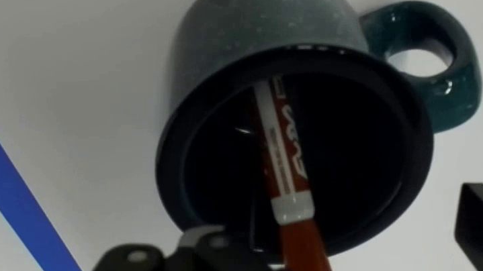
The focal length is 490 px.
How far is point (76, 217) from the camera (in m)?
0.302
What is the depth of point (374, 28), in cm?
22.3
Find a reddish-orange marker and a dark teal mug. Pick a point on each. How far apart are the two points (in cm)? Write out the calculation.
Reddish-orange marker: at (290, 178), depth: about 19.4 cm
Dark teal mug: at (267, 11), depth: about 17.8 cm
Gap across the image: about 6.2 cm
Depth gap = 19.4 - 17.8 = 1.6 cm
Distance = sqrt(gap across the image^2 + depth gap^2) = sqrt(6.2^2 + 1.6^2) = 6.4 cm
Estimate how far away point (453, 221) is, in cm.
34.4
